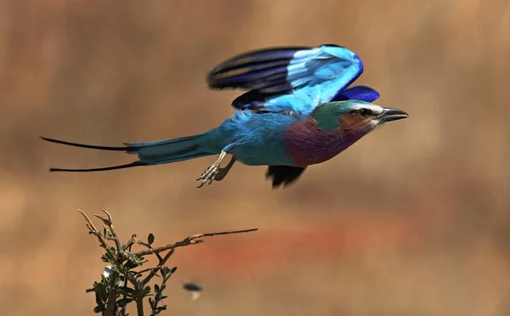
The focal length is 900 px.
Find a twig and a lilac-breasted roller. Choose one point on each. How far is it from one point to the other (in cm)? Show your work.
Twig: at (189, 241), depth ≈ 78.1 cm
Lilac-breasted roller: at (274, 114), depth ≈ 90.6 cm
Offset in the image plane ≈ 13.9 cm
Depth offset = 90.6 − 78.1 = 12.5 cm
Straight-line distance = √(offset in the image plane² + depth offset²) = √(13.9² + 12.5²) = 18.7 cm
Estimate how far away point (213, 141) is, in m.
0.922
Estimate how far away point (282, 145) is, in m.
0.890
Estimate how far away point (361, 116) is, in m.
0.888
